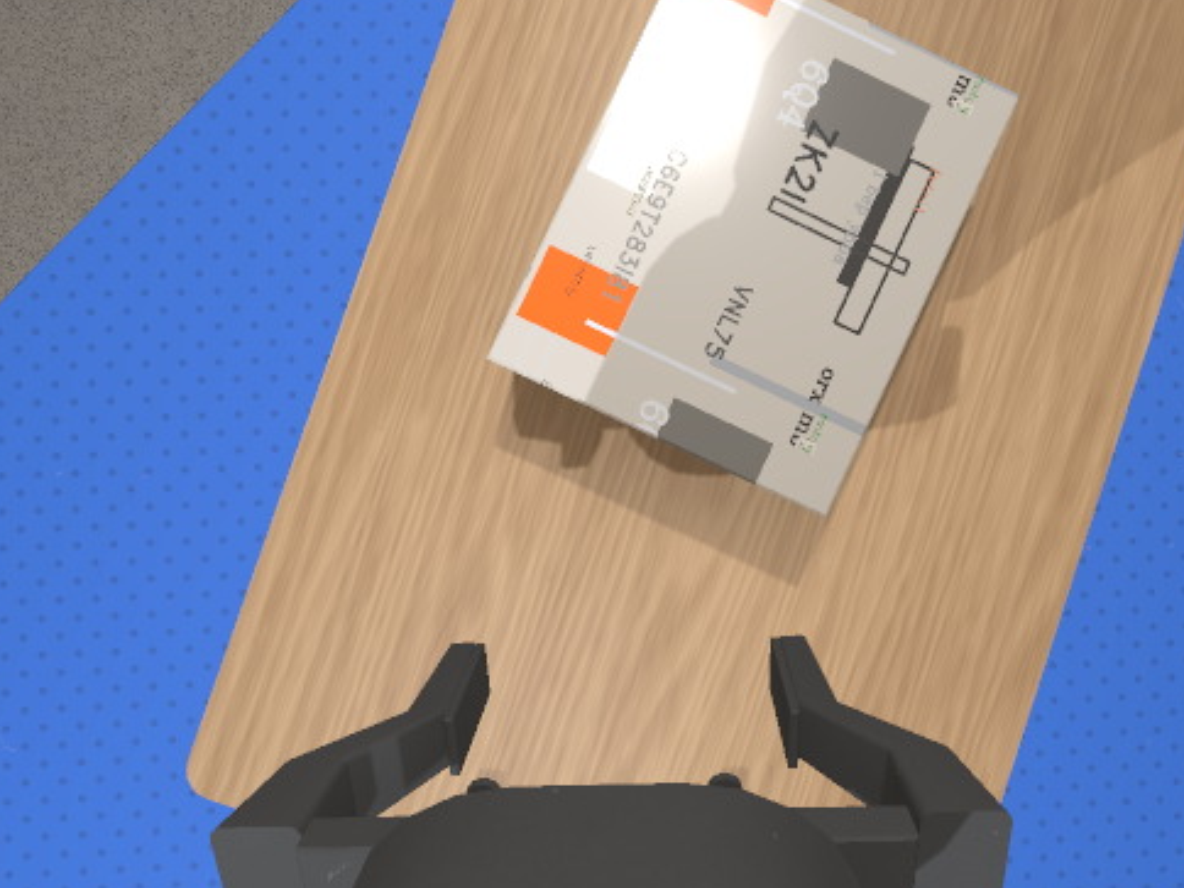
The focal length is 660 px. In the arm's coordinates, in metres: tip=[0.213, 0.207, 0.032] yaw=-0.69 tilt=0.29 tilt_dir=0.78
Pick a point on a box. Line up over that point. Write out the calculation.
Box: pixel (754, 226)
Going straight down, the gripper lands at: (634, 582)
Gap right in the image ≈ 0.038 m
Gap up in the image ≈ 0.113 m
Image right, in the arm's axes = (cos(yaw), sin(yaw)) = (cos(-0.69), sin(-0.69)) = (0.771, -0.637)
Image up, in the arm's axes = (-sin(yaw), cos(yaw)) = (0.637, 0.771)
Move = gap right × image right + gap up × image up = 0.038 × (0.771, -0.637) + 0.113 × (0.637, 0.771) = (0.101, 0.063) m
Target = tip + move = (0.213, 0.207) + (0.101, 0.063) = (0.314, 0.270) m
Length of the move = √(0.101² + 0.063²) = 0.119 m
Lined up already (within 0.02 m)? 0.119 ≥ 0.02, so no
